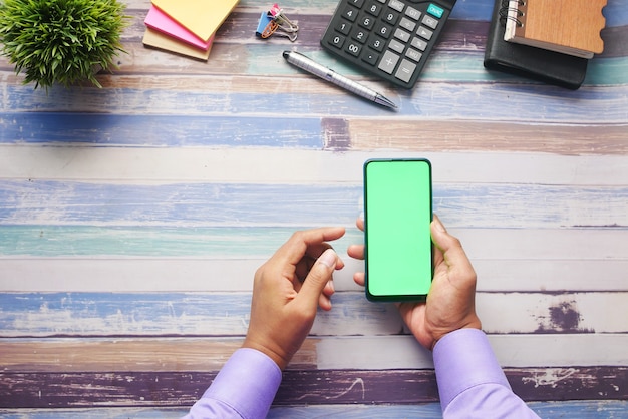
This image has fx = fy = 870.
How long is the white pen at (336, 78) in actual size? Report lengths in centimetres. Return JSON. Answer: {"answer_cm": 14.1}
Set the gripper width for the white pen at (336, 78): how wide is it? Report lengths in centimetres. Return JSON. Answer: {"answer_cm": 1.1}
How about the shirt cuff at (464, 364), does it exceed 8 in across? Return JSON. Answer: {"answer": false}
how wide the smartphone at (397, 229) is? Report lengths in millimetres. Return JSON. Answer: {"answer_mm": 71}
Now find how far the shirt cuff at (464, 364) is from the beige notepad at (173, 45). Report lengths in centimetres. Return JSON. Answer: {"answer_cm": 48.2}
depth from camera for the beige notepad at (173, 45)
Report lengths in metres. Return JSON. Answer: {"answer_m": 0.995}
